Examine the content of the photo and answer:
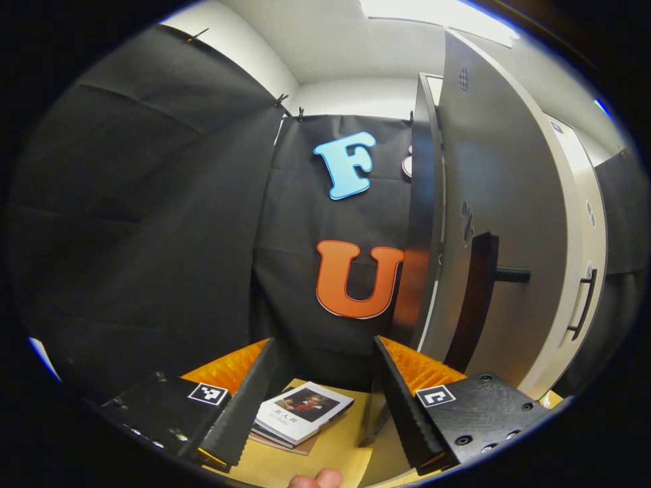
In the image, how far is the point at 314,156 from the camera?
2.696 ft

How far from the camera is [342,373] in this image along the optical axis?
0.689 metres

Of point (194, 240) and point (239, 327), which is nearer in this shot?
point (194, 240)

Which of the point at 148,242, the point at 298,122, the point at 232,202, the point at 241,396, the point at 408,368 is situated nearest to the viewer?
the point at 241,396

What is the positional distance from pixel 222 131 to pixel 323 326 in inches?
32.83

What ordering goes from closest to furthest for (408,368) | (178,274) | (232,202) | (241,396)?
(241,396), (408,368), (178,274), (232,202)

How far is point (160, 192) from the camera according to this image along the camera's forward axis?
1.374 ft

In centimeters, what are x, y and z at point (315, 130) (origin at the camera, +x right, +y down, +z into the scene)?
(-4.9, -58.4, 85.8)

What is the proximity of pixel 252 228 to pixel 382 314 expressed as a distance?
0.569m

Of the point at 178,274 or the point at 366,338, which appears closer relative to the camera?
the point at 178,274

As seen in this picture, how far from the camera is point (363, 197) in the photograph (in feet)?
2.469

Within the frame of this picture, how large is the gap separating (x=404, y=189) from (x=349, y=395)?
882 mm

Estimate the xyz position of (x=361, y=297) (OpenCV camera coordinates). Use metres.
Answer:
(0.119, 0.206, 0.699)

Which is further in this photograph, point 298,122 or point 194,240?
point 298,122

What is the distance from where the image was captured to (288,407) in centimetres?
39.8

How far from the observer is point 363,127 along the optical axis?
82.0 cm

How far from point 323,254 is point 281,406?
559mm

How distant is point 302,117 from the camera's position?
87.7cm

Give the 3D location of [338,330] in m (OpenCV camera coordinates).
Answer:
(0.044, 0.343, 0.701)

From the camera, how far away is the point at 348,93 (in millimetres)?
1094

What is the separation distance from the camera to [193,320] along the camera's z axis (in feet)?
1.713

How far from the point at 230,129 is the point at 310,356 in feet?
3.202

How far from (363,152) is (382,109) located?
54.8 centimetres
